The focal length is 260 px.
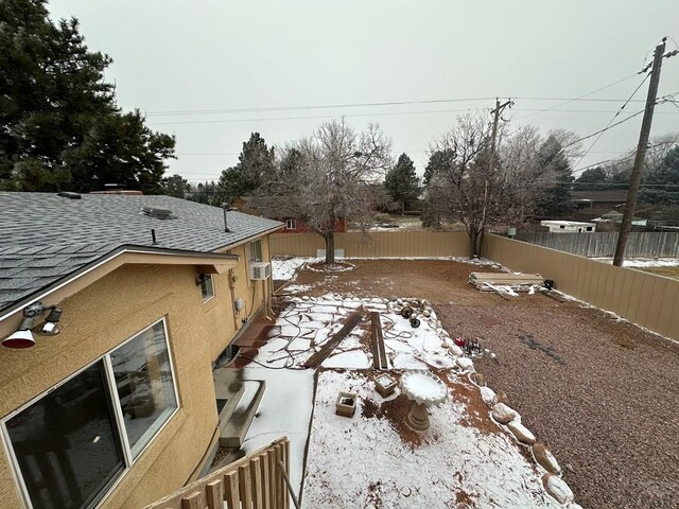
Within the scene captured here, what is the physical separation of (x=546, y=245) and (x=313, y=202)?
45.7ft

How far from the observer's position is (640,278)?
7145mm

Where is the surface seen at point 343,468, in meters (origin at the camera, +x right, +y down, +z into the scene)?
(0.05, 2.74, 3.38)

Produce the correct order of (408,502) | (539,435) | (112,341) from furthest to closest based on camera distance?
(539,435)
(408,502)
(112,341)

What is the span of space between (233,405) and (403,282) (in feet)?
28.2

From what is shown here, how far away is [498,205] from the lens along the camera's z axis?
14.3 metres

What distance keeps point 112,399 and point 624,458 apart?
19.5 ft

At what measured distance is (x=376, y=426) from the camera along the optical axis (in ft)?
13.0

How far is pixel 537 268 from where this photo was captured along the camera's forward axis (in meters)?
11.3

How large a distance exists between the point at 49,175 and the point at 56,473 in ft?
41.6

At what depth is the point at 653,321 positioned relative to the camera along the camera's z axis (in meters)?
6.84

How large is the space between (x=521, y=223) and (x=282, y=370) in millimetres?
20462

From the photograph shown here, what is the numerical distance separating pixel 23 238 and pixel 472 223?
16333 mm

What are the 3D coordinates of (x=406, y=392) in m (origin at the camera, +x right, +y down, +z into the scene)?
(0.98, 2.02, 3.84)

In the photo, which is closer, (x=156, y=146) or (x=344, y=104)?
(x=156, y=146)

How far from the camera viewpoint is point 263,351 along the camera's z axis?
6.00 metres

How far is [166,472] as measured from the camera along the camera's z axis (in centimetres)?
251

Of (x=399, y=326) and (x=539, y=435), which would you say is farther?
(x=399, y=326)

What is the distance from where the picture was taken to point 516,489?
10.2 ft

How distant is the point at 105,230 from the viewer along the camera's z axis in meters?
3.02

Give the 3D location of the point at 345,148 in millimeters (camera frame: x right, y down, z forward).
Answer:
(285, -5163, 12875)

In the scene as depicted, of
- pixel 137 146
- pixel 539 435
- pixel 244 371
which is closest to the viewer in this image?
pixel 539 435
